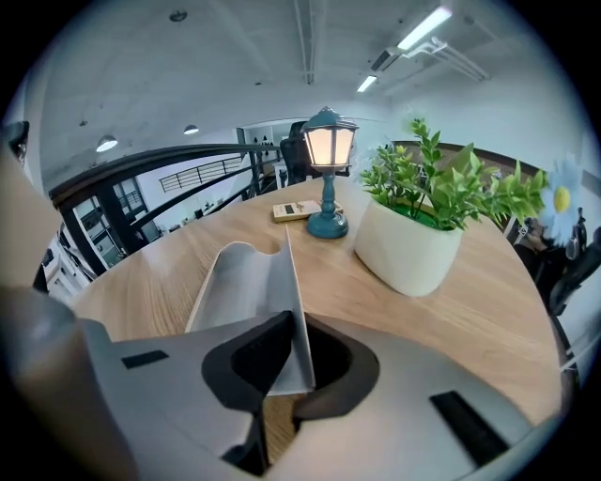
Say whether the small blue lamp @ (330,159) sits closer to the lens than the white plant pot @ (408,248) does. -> no
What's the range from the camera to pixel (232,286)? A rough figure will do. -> The distance from the camera to pixel (232,286) is 14 cm.
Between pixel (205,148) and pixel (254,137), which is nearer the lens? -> In the depth comparison of pixel (254,137) and pixel (205,148), the closer one is pixel (205,148).
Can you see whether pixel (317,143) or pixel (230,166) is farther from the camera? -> Seen from the camera, of pixel (317,143) and pixel (230,166) the further one is pixel (230,166).
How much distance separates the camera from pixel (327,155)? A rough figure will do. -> The photo places pixel (327,155) at a depth of 17 cm.
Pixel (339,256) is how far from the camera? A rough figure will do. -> The distance between the lens and pixel (339,256) is 19 cm.
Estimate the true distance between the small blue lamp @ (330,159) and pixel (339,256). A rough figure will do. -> The actual distance between the small blue lamp @ (330,159) and pixel (339,256) is close to 13 cm.
